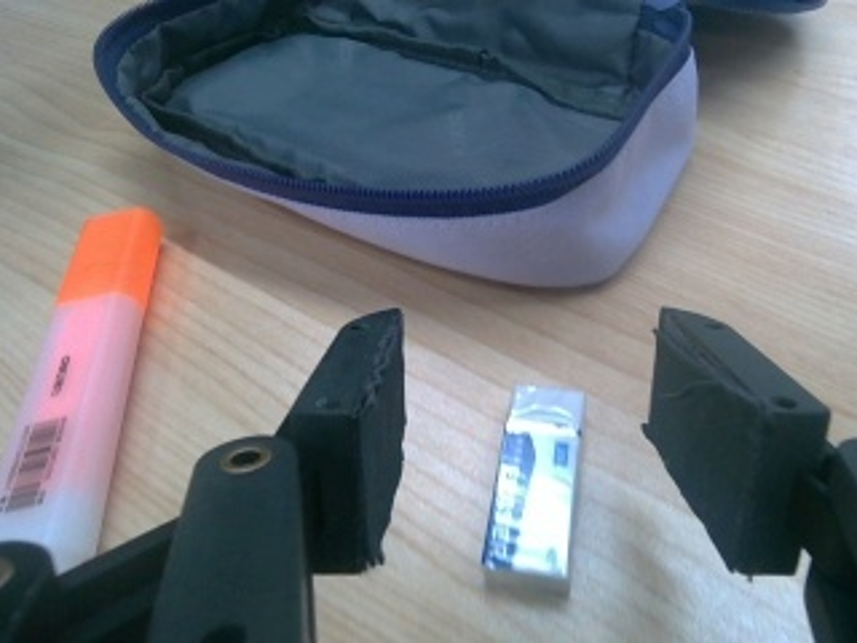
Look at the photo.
What is the true length of the small wrapped eraser, not its size in pixels?
=> approx. 43 millimetres
How much jaw opening does the small wrapped eraser require?
=> approx. 17 millimetres
